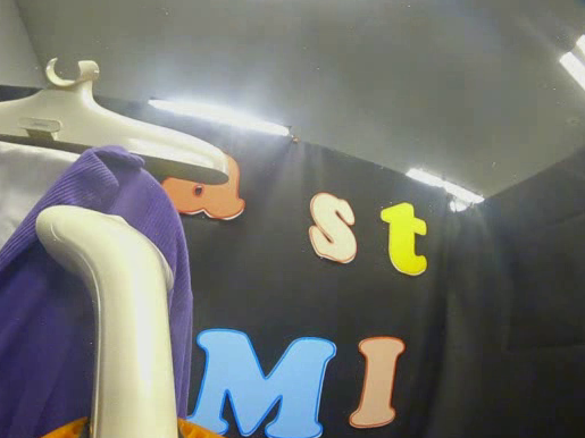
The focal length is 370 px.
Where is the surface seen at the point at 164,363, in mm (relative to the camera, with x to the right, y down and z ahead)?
(-44, 61, 121)

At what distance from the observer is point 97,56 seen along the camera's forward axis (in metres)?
2.914

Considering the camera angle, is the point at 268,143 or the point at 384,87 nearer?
the point at 268,143

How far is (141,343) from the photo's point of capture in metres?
0.120

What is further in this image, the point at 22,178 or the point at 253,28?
the point at 253,28

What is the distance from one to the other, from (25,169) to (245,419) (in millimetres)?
759

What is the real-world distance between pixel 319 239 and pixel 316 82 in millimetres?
2547

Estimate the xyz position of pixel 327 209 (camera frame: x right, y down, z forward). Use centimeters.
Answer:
(10.8, -3.4, 112.7)

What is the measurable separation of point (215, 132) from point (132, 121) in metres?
0.760

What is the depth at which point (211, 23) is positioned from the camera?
2.559m

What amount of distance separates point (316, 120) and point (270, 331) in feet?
10.318

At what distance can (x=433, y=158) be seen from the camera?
385.4 cm

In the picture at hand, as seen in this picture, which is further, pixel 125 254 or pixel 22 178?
pixel 22 178

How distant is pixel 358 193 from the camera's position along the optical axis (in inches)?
48.04

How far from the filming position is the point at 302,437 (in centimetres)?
77.3

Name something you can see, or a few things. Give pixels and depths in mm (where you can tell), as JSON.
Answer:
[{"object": "cream hanger", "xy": [74, 119]}, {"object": "garment steamer", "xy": [125, 369], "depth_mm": 109}]

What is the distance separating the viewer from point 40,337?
0.641 ft

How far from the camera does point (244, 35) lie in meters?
2.695
